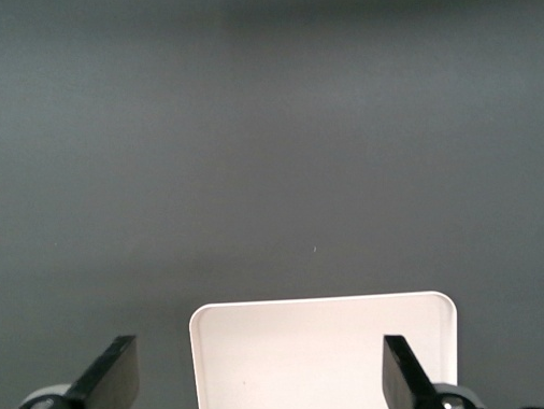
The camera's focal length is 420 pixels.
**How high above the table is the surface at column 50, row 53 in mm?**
0 millimetres

